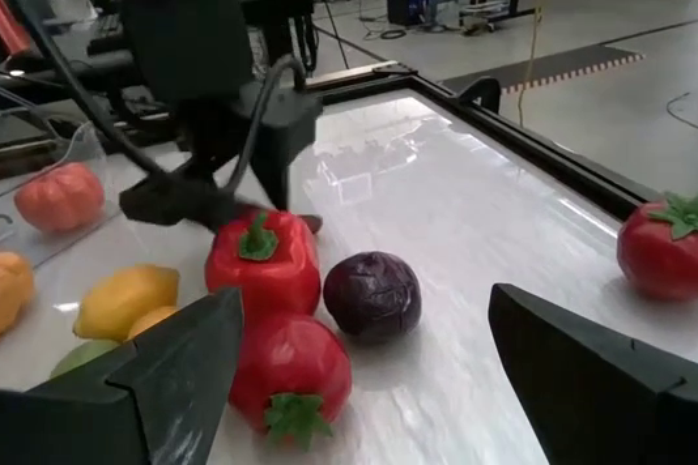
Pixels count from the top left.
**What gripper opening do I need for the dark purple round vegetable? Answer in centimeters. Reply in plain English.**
Somewhere near 6.1 centimeters.

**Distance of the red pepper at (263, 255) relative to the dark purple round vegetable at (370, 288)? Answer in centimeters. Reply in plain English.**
It comes to 7.0 centimeters.

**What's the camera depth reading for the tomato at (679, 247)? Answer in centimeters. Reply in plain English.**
I'd estimate 25.1 centimeters.

